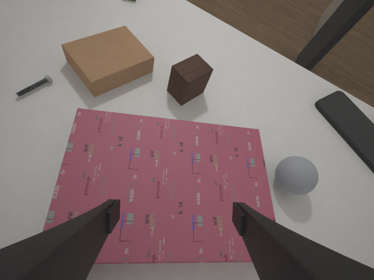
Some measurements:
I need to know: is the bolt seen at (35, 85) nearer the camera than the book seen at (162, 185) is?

Nope.

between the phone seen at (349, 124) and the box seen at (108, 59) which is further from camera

The phone.

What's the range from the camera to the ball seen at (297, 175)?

About 24.5 cm.

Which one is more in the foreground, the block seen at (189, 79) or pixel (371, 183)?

The block seen at (189, 79).

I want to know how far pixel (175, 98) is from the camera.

About 30.8 cm.

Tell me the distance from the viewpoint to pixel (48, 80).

About 27.3 cm.

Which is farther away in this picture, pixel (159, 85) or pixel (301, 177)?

Pixel (159, 85).

